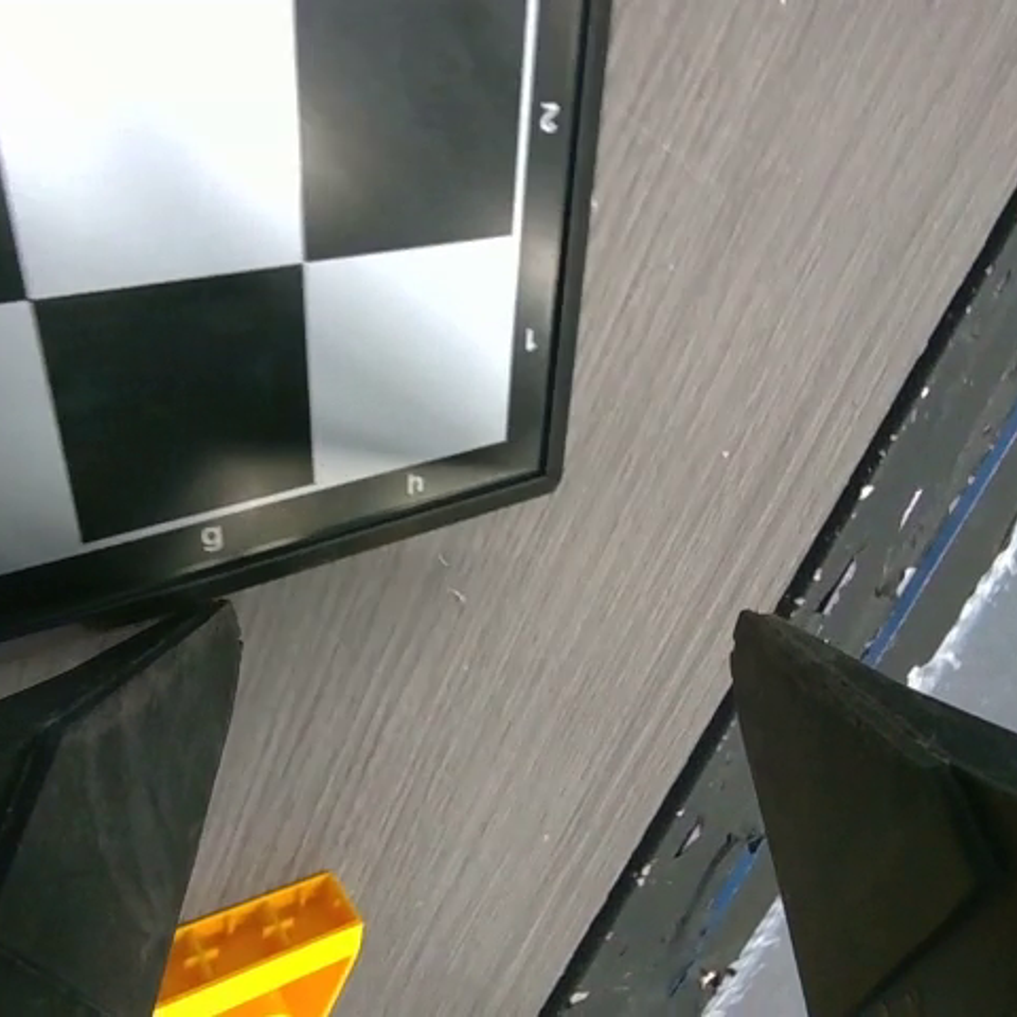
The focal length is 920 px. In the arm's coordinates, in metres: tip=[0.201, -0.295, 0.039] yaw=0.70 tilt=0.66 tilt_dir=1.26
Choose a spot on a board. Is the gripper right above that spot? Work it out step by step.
Board: at (90, 276)
Spot straight below the gripper: (400, 548)
Error right in the picture ≈ -0.046 m
Error up in the picture ≈ 0.063 m
Picture right, in the arm's axes = (cos(yaw), sin(yaw)) = (cos(0.70), sin(0.70)) = (0.765, 0.644)
Picture up, in the arm's axes = (-sin(yaw), cos(yaw)) = (-0.644, 0.765)
Move = error right × picture right + error up × picture up = -0.046 × (0.765, 0.644) + 0.063 × (-0.644, 0.765) = (-0.076, 0.019) m
New position = tip + move = (0.201, -0.295) + (-0.076, 0.019) = (0.125, -0.276) m
Length of the move = √((-0.076)² + 0.019²) = 0.078 m
Lined up (within 0.02 m)? 0.078 ≥ 0.02, so no
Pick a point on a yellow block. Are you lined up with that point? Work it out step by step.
Yellow block: at (263, 954)
Spot straight below the gripper: (400, 548)
Error right in the picture ≈ -0.040 m
Error up in the picture ≈ -0.079 m
Picture right, in the arm's axes = (cos(yaw), sin(yaw)) = (cos(0.70), sin(0.70)) = (0.765, 0.644)
Picture up, in the arm's axes = (-sin(yaw), cos(yaw)) = (-0.644, 0.765)
Move = error right × picture right + error up × picture up = -0.040 × (0.765, 0.644) + (-0.079) × (-0.644, 0.765) = (0.020, -0.086) m
New position = tip + move = (0.201, -0.295) + (0.020, -0.086) = (0.221, -0.381) m
Length of the move = √(0.020² + (-0.086)²) = 0.088 m
Lined up (within 0.02 m)? 0.088 ≥ 0.02, so no
